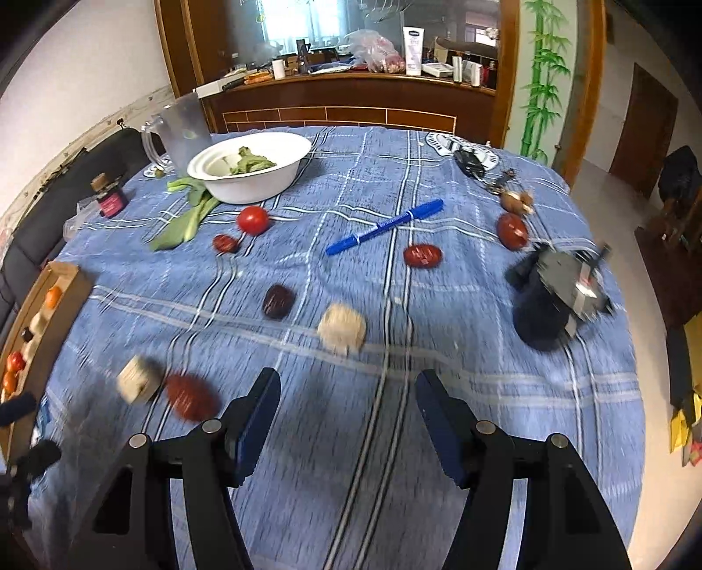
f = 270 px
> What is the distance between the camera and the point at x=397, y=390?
0.157 m.
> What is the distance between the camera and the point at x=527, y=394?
0.141 m.
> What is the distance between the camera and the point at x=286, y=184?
0.284 m.
